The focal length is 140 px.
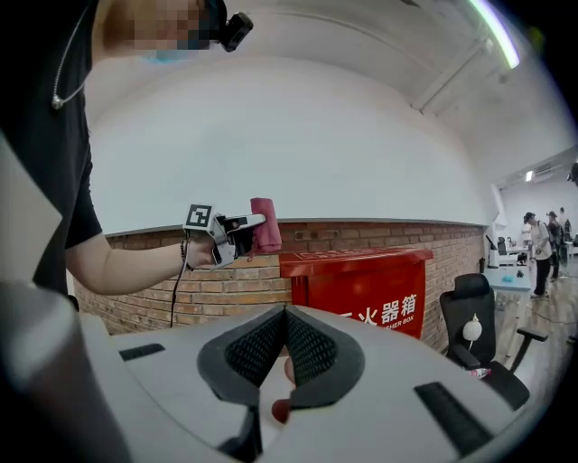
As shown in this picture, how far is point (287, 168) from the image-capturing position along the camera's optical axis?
0.58 metres

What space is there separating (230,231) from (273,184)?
13.39 inches

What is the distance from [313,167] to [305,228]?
0.971ft

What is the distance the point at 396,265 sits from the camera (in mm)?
228

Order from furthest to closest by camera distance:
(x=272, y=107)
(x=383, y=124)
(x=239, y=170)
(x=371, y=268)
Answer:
(x=383, y=124)
(x=272, y=107)
(x=239, y=170)
(x=371, y=268)

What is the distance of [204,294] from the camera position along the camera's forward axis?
577 mm

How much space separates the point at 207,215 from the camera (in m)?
0.26

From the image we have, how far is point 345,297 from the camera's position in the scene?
0.711ft

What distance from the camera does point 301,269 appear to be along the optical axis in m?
0.21

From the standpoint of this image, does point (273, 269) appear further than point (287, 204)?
Yes

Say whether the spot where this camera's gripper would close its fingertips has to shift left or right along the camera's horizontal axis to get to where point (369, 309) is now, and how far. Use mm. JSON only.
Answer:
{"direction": "right", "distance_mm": 161}

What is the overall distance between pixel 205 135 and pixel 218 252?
2.206ft

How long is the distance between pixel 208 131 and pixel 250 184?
1.354 ft

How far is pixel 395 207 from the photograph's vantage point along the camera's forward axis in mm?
616

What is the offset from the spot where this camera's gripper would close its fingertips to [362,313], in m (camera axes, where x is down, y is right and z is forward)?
(0.093, 0.145, 0.109)

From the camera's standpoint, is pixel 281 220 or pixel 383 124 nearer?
pixel 281 220

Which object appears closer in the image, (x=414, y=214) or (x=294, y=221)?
(x=294, y=221)

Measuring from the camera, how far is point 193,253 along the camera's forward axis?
269 mm

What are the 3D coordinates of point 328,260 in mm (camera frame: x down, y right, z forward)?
(42, 65, 215)

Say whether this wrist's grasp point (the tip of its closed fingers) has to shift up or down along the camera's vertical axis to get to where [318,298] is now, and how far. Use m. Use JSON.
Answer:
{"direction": "down", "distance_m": 0.054}

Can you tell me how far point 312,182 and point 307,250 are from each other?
1.062ft

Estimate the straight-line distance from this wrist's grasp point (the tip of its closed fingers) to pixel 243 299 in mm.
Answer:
592

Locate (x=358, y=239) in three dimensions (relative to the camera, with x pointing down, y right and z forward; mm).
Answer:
(25, 395, 714)

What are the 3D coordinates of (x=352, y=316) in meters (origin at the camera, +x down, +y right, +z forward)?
(0.147, 0.117, 0.214)

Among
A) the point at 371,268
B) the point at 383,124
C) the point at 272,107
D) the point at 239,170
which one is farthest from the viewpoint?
the point at 383,124

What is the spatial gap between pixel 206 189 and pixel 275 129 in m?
0.46

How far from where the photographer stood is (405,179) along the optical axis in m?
0.66
